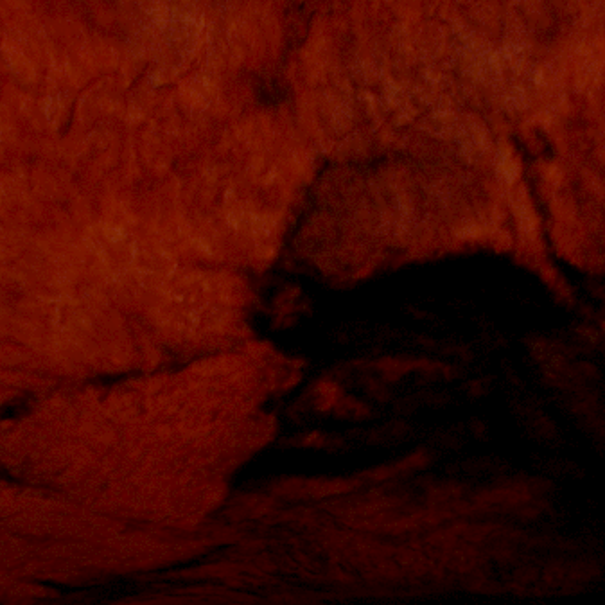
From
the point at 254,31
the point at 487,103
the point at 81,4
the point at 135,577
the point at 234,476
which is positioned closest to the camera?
the point at 81,4

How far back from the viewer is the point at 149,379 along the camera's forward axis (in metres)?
2.57

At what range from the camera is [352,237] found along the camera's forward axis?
2.56m

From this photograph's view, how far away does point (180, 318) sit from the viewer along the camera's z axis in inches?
97.9

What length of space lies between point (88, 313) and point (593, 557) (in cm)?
358

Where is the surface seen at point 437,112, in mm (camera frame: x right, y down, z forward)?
(544, -730, 2464)

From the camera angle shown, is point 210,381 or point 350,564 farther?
point 350,564

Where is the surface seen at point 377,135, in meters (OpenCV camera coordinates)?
(0.30, -0.63, 2.43)

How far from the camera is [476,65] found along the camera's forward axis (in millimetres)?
2440

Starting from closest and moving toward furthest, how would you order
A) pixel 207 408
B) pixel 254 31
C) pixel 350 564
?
pixel 254 31, pixel 207 408, pixel 350 564

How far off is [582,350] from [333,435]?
140 cm

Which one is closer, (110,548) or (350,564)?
(110,548)

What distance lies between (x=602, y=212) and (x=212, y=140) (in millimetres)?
1844

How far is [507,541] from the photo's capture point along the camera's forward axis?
3544 mm

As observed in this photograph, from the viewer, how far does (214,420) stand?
276 centimetres

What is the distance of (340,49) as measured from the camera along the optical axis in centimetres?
227

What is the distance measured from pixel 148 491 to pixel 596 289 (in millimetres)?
2488

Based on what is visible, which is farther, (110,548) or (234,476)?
(110,548)

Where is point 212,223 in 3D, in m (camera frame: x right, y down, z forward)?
(-0.35, -0.28, 2.36)

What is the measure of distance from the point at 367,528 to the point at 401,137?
2.30 m

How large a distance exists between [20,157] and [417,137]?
147 cm

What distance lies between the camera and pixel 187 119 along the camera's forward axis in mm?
2184

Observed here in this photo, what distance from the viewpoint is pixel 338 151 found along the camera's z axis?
2406 millimetres
